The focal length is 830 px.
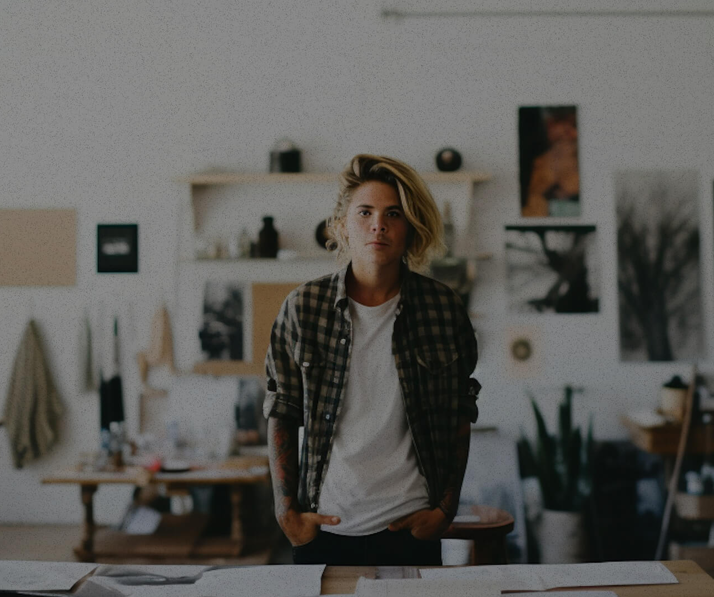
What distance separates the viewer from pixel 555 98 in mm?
4879

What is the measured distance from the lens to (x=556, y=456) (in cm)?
429

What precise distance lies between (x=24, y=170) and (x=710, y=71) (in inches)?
160

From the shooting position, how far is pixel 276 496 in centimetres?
194

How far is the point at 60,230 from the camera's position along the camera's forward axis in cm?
497

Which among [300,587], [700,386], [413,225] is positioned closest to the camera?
[300,587]

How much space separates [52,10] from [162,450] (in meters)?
2.69

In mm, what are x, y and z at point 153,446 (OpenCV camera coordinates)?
(-1158, 845, 4671)

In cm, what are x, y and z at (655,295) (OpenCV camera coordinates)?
(173, -1, 478)

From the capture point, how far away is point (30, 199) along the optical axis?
5.00 m

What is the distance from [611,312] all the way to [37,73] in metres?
3.66

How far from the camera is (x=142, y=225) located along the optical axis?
498 centimetres

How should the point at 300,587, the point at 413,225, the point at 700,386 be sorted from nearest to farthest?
the point at 300,587 → the point at 413,225 → the point at 700,386

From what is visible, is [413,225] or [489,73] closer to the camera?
[413,225]

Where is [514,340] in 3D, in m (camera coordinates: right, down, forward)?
(0.92, 0.25, 4.82)

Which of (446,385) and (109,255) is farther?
(109,255)

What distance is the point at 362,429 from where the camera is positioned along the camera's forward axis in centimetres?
184

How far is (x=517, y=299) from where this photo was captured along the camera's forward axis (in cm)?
483

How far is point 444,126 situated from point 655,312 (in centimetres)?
163

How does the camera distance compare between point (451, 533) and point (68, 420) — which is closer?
point (451, 533)

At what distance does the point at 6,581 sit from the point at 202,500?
3.23 m

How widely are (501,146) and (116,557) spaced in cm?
309

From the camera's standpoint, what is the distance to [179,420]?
191 inches
